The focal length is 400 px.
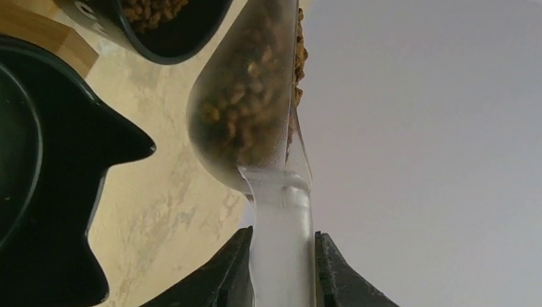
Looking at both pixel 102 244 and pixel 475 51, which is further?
pixel 475 51

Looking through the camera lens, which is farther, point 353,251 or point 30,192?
point 353,251

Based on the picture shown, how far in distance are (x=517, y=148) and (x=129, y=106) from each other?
623mm

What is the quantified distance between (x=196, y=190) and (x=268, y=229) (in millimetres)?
362

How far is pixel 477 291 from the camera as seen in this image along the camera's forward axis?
0.68 m

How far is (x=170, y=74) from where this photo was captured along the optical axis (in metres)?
0.33

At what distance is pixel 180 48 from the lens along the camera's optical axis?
0.23 meters

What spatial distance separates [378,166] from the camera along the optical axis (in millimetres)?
695

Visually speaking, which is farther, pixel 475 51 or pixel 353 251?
pixel 353 251

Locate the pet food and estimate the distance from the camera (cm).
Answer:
(245, 91), 13.7 cm

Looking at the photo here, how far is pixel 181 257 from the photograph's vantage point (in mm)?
517

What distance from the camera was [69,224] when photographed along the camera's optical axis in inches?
7.74

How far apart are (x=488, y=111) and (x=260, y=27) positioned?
0.62m

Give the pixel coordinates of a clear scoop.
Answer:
(277,200)

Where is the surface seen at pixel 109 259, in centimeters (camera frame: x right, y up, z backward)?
(-13.7, -9.1, -34.4)

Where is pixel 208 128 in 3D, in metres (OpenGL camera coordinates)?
(-0.021, 0.008, -0.139)

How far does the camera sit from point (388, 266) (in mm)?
714

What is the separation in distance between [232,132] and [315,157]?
58.9 centimetres

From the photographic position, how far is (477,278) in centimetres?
67.4
